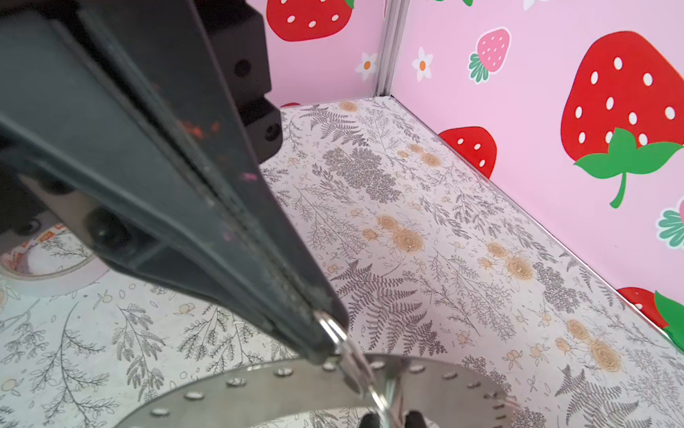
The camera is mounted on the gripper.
<question>Report the depth value at point <46, 334>.
A) 36 cm
B) 59 cm
C) 22 cm</question>
<answer>A</answer>
<question>Let me know the depth of point <301, 361>.
A) 9 cm
B) 19 cm
C) 4 cm</question>
<answer>A</answer>
<question>Is point <57, 298> more remote from the camera than point <597, 19>?
A) Yes
B) No</question>
<answer>B</answer>
